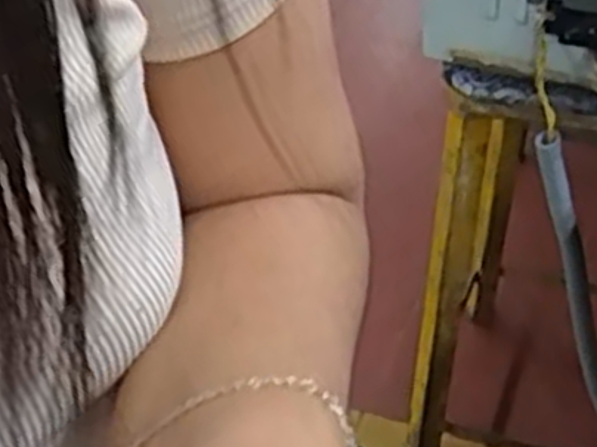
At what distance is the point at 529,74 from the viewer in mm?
807

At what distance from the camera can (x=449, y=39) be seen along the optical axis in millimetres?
843

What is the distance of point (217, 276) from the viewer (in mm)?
300

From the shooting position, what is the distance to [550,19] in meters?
0.774

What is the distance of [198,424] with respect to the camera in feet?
0.691

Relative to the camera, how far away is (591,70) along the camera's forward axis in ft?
2.559

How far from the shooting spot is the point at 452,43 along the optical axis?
0.843 metres

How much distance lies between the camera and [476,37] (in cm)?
82.7
